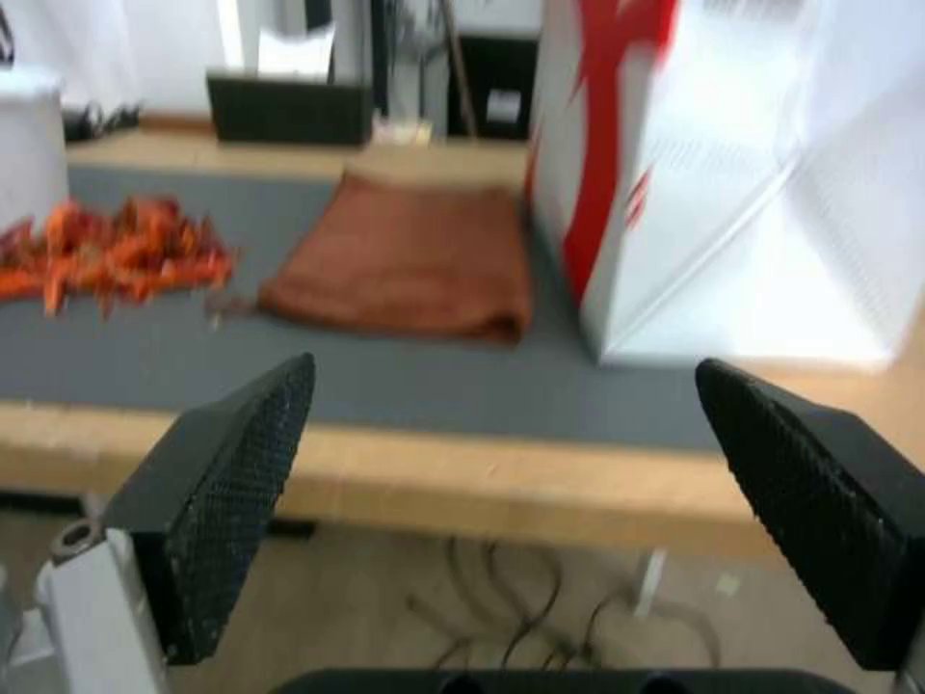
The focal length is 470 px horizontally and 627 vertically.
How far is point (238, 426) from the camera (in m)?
0.088
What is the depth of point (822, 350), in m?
0.314
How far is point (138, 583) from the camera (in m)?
0.067
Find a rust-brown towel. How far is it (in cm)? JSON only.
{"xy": [400, 258], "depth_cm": 39.5}
